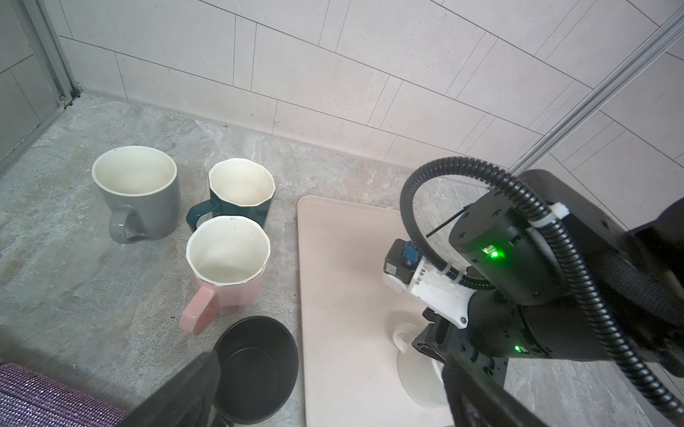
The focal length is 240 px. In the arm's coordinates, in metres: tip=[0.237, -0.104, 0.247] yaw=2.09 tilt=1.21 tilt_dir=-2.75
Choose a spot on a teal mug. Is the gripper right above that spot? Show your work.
Teal mug: pixel (241, 181)
Where the gripper would land: (266, 413)
Gap right in the image ~ -0.081 m
Gap up in the image ~ 0.253 m
Image right, in the arm's axes = (cos(yaw), sin(yaw)) = (cos(2.09), sin(2.09)) = (-0.496, 0.868)
Image up, in the arm's axes = (-sin(yaw), cos(yaw)) = (-0.868, -0.496)
Move = gap right * image right + gap up * image up = -0.081 * (-0.496, 0.868) + 0.253 * (-0.868, -0.496) = (-0.179, -0.196) m
Goal = tip + move = (0.237, -0.104) + (-0.179, -0.196) = (0.058, -0.300) m
Length of the move = sqrt((-0.179)**2 + (-0.196)**2) = 0.265 m
Lined up (within 0.02 m)? 0.265 >= 0.02, so no
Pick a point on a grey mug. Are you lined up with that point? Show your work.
Grey mug: pixel (136, 171)
Where the gripper would land: (266, 413)
Gap right in the image ~ -0.207 m
Gap up in the image ~ 0.235 m
Image right, in the arm's axes = (cos(yaw), sin(yaw)) = (cos(2.09), sin(2.09)) = (-0.496, 0.868)
Image up, in the arm's axes = (-sin(yaw), cos(yaw)) = (-0.868, -0.496)
Move = gap right * image right + gap up * image up = -0.207 * (-0.496, 0.868) + 0.235 * (-0.868, -0.496) = (-0.101, -0.296) m
Goal = tip + move = (0.237, -0.104) + (-0.101, -0.296) = (0.136, -0.400) m
Length of the move = sqrt((-0.101)**2 + (-0.296)**2) = 0.313 m
Lined up (within 0.02 m)? 0.313 >= 0.02, so no
